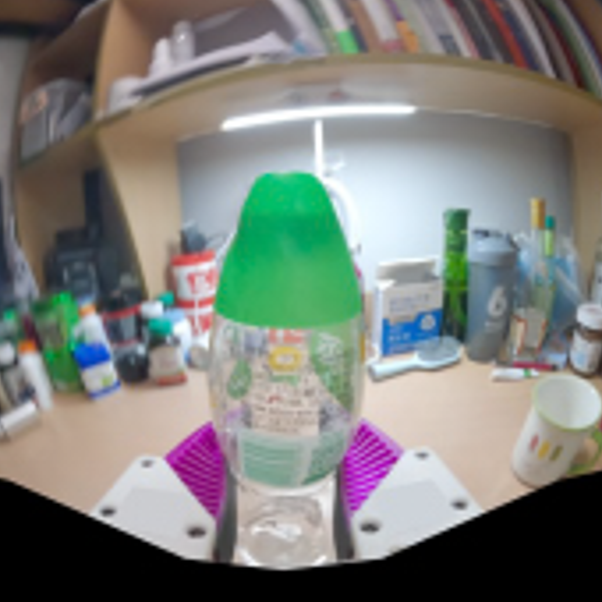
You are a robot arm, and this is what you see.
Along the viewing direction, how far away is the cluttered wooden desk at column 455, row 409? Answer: Around 36.3 cm.
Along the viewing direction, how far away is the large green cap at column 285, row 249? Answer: Around 8.2 cm.
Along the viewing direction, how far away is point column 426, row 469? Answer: Around 8.6 cm.
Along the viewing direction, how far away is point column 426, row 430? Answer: Around 33.6 cm.
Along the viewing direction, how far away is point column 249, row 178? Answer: Around 73.0 cm.
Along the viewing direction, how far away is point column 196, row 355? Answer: Around 51.3 cm.
